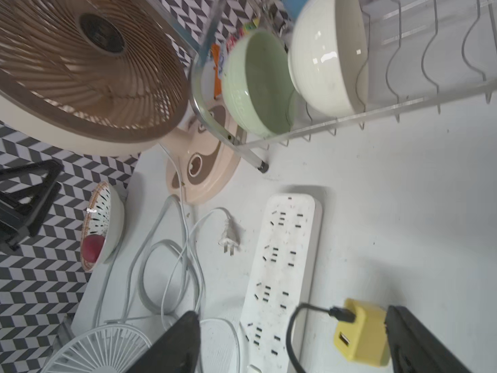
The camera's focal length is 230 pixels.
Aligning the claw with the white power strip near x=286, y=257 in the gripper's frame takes 17 millimeters right and 99 millimeters down.
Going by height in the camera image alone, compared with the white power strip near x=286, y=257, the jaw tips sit lower.
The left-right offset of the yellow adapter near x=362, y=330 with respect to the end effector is 68 millimeters right.
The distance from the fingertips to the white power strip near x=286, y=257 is 169 millimeters.
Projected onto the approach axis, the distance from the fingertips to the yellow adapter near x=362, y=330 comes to 48 millimeters.
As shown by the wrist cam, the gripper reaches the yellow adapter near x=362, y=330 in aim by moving down.
